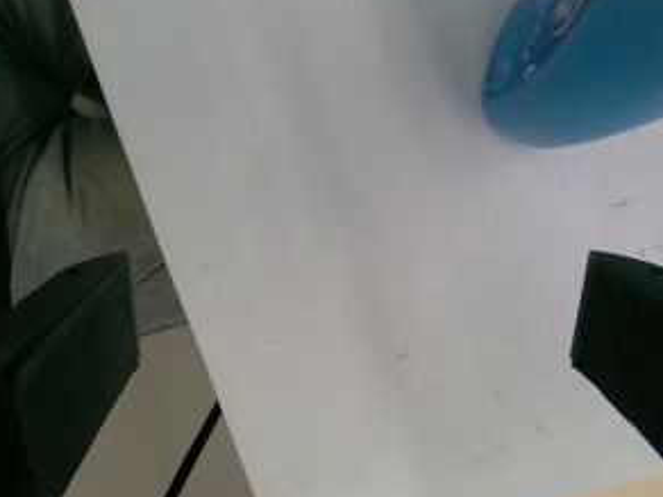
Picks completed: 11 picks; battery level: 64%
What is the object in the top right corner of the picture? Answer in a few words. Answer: A smooth blue object, possibly a bottle
What's the depth of the bottle at [609, 51] in this frame (cm)? Just the number. Answer: 14.1
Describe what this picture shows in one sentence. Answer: Two dark gripper fingers are open over a white surface with a smooth blue object at the top right, and dark greenish fabric is visible past the surface's edge on the left.
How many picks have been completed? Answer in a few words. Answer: 11 picks
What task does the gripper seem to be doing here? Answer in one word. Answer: Reaching
